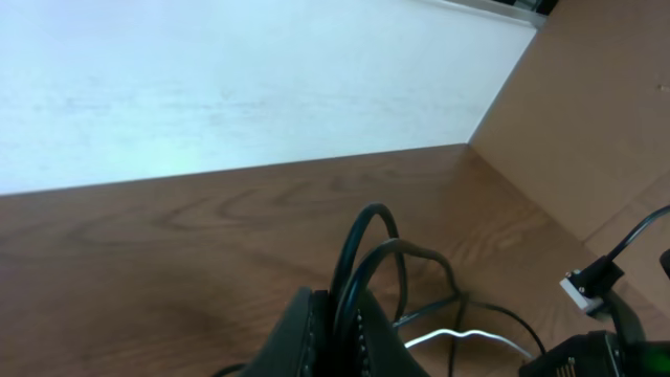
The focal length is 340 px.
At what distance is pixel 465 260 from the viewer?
2.205ft

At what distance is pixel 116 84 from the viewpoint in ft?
1.49

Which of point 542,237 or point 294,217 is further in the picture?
point 542,237

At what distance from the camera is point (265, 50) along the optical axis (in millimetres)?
532

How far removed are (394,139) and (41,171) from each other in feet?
2.30

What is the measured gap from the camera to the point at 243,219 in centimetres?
57.9

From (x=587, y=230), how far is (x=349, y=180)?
0.62m

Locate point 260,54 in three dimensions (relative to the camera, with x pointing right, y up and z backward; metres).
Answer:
(-0.121, 0.211, -0.532)

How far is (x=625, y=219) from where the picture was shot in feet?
2.53

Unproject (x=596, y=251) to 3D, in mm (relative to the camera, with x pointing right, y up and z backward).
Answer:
(639, -154, -831)

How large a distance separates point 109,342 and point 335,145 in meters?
0.54

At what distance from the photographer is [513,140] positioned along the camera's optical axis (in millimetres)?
955

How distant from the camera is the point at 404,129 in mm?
869

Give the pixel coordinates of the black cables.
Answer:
(344, 257)

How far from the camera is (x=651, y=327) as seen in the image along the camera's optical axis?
2.265 ft

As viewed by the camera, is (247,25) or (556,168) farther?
(556,168)

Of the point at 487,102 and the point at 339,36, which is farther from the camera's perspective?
the point at 487,102

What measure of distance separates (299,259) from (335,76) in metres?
0.34
